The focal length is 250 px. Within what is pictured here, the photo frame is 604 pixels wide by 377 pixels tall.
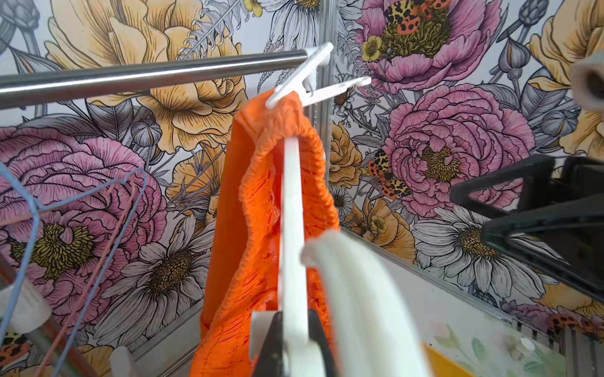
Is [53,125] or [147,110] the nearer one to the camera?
[53,125]

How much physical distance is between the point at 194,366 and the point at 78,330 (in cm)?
51.2

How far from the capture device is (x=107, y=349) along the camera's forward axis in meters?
0.533

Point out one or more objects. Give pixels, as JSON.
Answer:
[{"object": "white plastic hanger", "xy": [290, 220]}]

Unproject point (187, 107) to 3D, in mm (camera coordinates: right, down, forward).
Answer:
(-235, -155, 508)

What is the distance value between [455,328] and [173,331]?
680mm

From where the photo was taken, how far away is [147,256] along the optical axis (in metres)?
0.536

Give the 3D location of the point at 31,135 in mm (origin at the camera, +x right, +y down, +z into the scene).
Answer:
(-386, -71, 350)

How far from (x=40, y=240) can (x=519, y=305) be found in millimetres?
1051

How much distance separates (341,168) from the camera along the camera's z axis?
0.902 metres

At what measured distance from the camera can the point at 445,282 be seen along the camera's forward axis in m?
0.790

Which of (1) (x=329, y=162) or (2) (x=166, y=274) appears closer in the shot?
(2) (x=166, y=274)

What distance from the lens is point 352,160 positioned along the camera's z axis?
2.815 ft

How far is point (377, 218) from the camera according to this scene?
2.875ft

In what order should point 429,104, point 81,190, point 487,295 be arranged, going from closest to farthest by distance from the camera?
point 81,190
point 429,104
point 487,295

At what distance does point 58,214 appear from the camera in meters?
0.399

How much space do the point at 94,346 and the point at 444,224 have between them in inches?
34.83

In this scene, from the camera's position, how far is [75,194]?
408 mm
